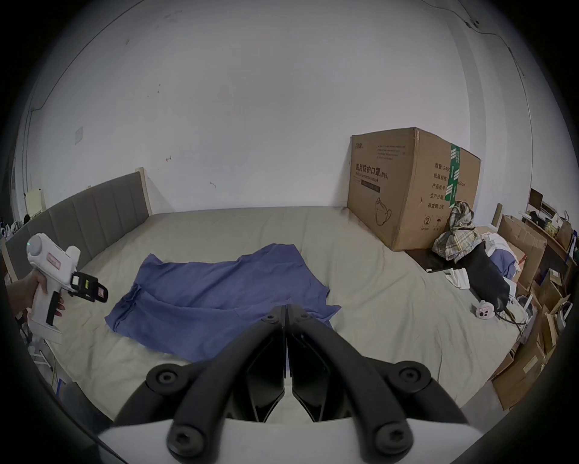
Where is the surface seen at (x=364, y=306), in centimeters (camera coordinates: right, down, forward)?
(19.0, 18.8, 38.4)

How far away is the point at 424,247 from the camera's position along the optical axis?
62.6 cm

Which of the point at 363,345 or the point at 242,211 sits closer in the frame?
the point at 363,345

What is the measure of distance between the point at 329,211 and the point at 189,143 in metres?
1.023

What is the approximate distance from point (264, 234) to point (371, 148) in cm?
69.4

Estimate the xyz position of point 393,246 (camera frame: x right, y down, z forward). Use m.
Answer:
(0.433, 0.060, 0.625)

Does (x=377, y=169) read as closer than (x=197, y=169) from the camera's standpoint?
Yes

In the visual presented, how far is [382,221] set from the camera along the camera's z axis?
71.2cm

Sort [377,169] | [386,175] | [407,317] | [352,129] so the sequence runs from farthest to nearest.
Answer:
[352,129] > [377,169] > [386,175] > [407,317]

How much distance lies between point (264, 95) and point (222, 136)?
0.366m

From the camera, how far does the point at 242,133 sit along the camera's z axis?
922mm

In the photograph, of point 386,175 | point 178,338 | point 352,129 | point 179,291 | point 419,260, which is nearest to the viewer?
point 178,338

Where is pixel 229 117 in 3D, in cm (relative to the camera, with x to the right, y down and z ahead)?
(-37.5, -71.4, 86.9)

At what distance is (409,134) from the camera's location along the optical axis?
0.452m

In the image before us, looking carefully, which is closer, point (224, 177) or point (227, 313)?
point (227, 313)

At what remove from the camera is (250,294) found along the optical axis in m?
0.428

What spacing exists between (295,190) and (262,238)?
512 millimetres

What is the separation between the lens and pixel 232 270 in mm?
512

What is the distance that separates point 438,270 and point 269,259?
650 millimetres

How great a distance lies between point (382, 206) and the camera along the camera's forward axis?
0.704 meters

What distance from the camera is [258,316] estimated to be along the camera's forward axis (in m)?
0.364

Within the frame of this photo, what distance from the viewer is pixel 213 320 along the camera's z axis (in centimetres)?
34.2

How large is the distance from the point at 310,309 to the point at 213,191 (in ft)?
3.286
